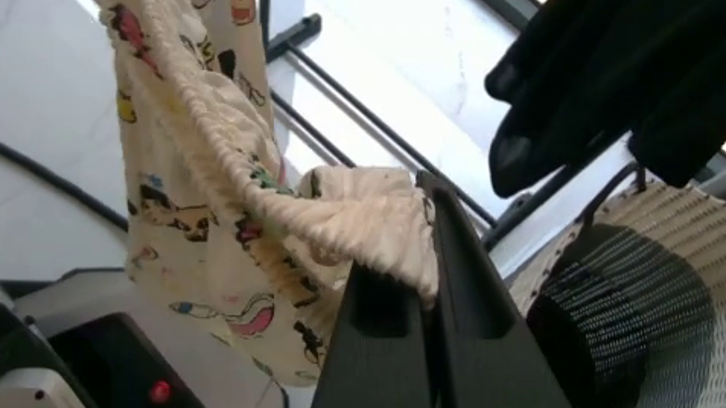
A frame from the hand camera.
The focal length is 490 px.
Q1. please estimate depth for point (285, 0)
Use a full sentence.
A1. Point (285, 0) sits 1.40 m from the camera.

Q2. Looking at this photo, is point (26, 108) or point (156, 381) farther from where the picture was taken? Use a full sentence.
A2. For point (26, 108) versus point (156, 381), the deeper object is point (26, 108).

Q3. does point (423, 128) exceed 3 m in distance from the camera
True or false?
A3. False

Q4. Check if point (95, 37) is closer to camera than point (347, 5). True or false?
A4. True

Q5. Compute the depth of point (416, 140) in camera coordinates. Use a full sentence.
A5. Point (416, 140) has a depth from the camera of 1.26 m.

